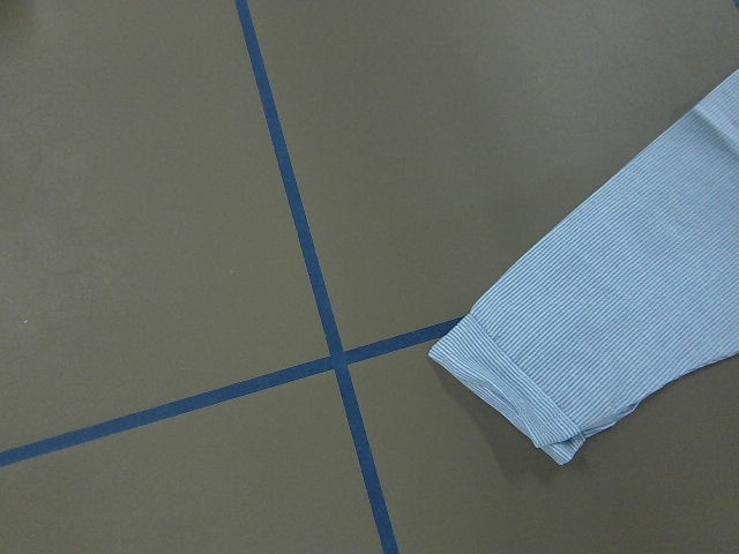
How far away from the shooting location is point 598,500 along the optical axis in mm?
356

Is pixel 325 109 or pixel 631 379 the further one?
pixel 325 109

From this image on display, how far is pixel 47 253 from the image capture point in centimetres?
41.1

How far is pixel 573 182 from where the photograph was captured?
16.17 inches

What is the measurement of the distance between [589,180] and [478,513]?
25.6 centimetres

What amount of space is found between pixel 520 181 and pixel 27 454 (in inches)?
16.11

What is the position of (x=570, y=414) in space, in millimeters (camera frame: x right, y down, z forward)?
(136, 91, 363)

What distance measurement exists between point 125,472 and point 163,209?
7.63 inches

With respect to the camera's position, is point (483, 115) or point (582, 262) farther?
point (483, 115)

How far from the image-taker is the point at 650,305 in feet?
1.256

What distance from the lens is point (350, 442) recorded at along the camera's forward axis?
0.371 metres

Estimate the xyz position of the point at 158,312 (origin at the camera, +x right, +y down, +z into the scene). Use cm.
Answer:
(-15.6, 2.4, 39.7)

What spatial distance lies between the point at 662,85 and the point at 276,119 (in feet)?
1.014

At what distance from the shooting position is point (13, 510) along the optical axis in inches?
14.46

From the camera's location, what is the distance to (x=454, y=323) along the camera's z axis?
0.389 m

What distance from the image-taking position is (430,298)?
1.289 ft

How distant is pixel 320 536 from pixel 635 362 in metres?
0.246

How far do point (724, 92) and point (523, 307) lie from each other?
0.238 m

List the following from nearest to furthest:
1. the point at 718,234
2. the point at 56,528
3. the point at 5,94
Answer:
the point at 56,528
the point at 718,234
the point at 5,94

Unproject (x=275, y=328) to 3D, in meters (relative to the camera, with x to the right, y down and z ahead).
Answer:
(-0.069, 0.035, 0.391)

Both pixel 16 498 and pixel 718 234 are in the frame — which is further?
pixel 718 234

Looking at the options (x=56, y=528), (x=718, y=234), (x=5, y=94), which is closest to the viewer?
(x=56, y=528)

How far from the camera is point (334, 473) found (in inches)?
14.41
